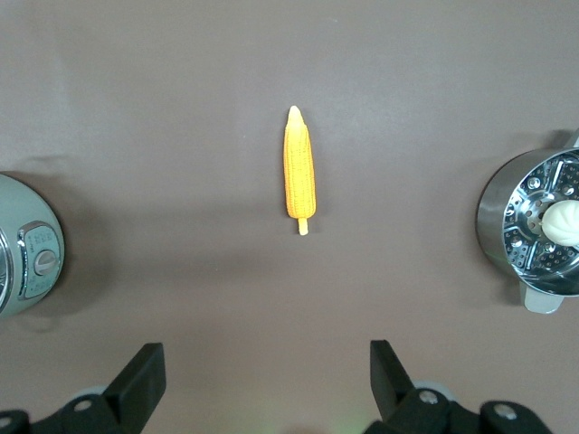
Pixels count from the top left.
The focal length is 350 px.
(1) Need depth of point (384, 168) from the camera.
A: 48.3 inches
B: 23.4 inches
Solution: B
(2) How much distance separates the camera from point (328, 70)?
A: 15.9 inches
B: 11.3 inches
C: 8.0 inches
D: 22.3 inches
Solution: D
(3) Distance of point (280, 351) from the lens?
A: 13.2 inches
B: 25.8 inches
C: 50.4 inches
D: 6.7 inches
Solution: B
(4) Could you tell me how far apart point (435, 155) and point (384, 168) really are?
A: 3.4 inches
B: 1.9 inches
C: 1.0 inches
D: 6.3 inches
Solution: A
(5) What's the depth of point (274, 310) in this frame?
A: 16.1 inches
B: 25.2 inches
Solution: B
